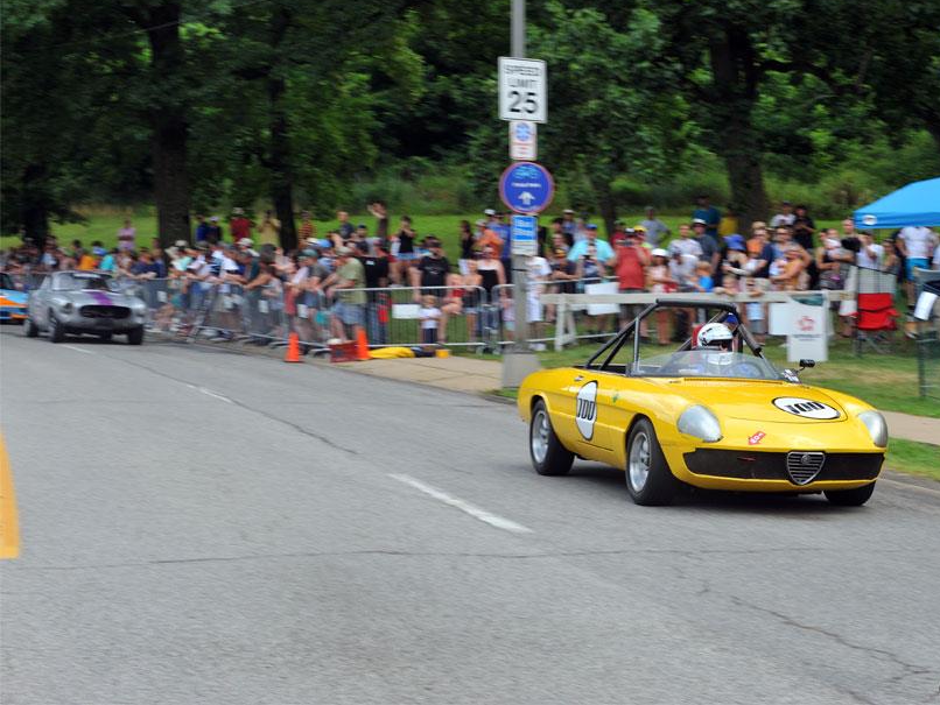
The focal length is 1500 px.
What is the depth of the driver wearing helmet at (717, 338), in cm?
1214.8
